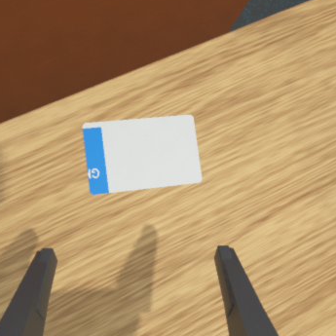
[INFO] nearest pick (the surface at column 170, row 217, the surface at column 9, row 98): the surface at column 170, row 217
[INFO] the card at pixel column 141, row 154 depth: 21.8 cm
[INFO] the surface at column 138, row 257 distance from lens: 20.4 cm
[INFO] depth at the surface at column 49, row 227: 19.5 cm
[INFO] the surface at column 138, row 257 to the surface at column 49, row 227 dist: 6.8 cm
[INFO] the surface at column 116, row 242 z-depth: 20.3 cm
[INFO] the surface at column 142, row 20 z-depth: 74.9 cm
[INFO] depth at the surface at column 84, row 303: 19.1 cm
